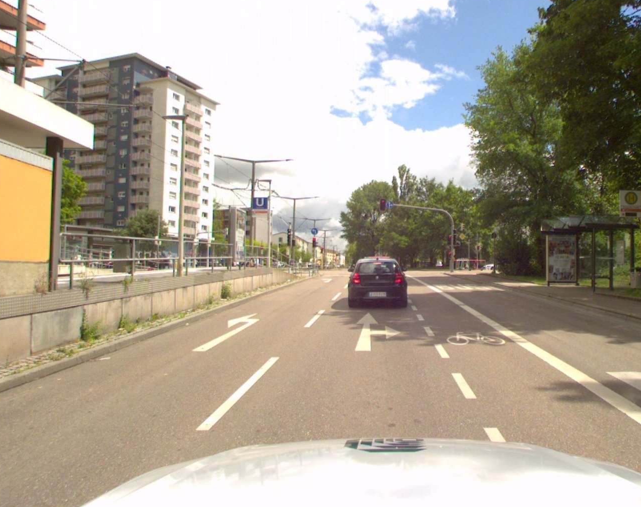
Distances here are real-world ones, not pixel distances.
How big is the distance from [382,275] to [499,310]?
3279 mm

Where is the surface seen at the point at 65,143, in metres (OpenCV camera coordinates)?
(-3.97, -1.72, 8.26)

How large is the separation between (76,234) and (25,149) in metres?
1.57

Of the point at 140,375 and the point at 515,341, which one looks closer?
the point at 140,375

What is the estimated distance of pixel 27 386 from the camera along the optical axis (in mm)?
6252

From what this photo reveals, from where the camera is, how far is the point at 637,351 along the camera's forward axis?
688 centimetres

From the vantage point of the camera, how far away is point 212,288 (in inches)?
577

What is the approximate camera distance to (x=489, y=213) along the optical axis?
25583 millimetres

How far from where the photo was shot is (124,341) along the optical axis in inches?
340

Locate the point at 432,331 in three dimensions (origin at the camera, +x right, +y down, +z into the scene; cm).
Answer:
(225, 151, 933)

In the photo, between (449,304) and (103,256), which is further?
(449,304)

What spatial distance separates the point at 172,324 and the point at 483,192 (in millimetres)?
21860

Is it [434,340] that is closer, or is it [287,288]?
[434,340]

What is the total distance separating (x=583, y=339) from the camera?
314 inches

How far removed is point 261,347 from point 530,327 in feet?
17.7

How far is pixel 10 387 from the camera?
6.11 meters

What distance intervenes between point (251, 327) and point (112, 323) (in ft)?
8.44

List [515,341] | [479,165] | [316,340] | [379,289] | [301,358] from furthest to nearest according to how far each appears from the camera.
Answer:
1. [479,165]
2. [379,289]
3. [316,340]
4. [515,341]
5. [301,358]

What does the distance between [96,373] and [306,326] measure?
4551 millimetres

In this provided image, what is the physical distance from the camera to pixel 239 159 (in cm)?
4225

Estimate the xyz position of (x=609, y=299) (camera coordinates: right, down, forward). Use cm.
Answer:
(842, 132, 1312)

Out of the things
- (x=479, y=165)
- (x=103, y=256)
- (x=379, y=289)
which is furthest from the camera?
(x=479, y=165)

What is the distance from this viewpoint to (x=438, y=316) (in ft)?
37.4
